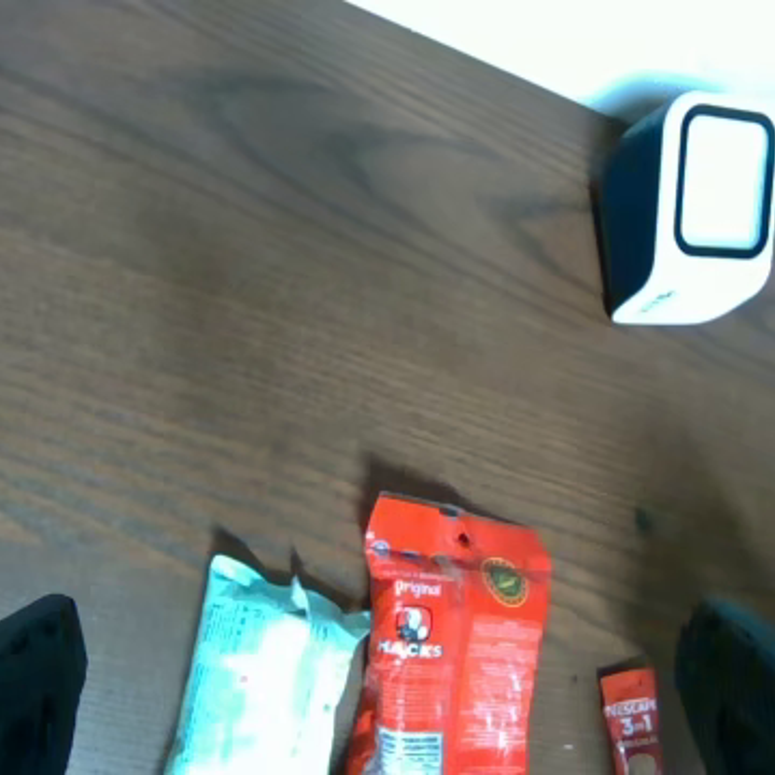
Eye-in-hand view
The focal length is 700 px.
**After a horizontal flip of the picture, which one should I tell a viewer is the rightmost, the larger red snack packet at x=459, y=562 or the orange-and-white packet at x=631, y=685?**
The larger red snack packet

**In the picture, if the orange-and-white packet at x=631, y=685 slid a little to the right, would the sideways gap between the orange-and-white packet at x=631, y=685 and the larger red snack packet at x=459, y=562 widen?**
Yes

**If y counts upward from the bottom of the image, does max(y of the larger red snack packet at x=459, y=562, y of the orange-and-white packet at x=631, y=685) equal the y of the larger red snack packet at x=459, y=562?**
Yes

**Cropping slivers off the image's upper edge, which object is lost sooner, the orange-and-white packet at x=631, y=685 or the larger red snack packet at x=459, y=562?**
The larger red snack packet

